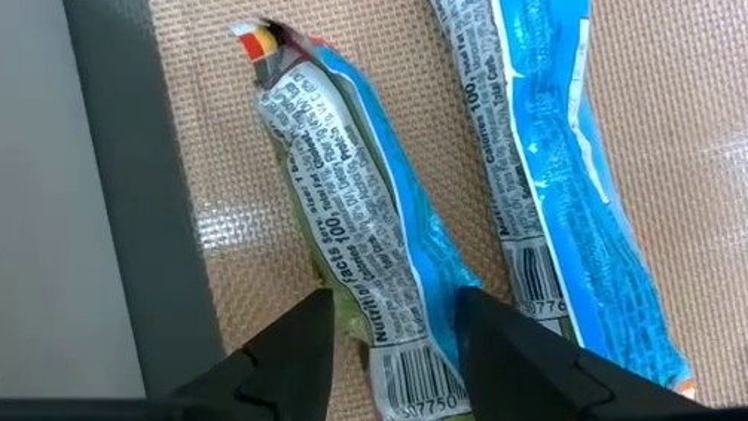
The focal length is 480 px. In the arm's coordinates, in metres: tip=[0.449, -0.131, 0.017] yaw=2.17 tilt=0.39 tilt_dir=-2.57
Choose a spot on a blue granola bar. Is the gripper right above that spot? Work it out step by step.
Blue granola bar: pixel (366, 238)
Going straight down, the gripper lands at: (399, 312)
Gap right in the picture ~ -0.008 m
Gap up in the picture ~ 0.016 m
Picture right, in the arm's axes = (cos(yaw), sin(yaw)) = (cos(2.17), sin(2.17)) = (-0.564, 0.826)
Picture up, in the arm's axes = (-sin(yaw), cos(yaw)) = (-0.826, -0.564)
Move = gap right * picture right + gap up * picture up = -0.008 * (-0.564, 0.826) + 0.016 * (-0.826, -0.564) = (-0.009, -0.016) m
New position = tip + move = (0.449, -0.131) + (-0.009, -0.016) = (0.440, -0.147) m
Length of the move = sqrt((-0.009)**2 + (-0.016)**2) = 0.018 m
Lined up (within 0.02 m)? 0.018 < 0.02, so yes
